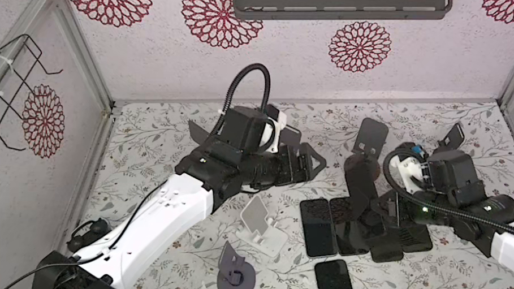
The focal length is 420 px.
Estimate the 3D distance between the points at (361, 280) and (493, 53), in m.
0.731
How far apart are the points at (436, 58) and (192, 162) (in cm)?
84.4
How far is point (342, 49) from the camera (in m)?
1.157
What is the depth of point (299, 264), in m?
0.925
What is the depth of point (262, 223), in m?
0.934
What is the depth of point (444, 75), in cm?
122.7
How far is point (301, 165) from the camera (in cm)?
71.8
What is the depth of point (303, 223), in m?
0.984
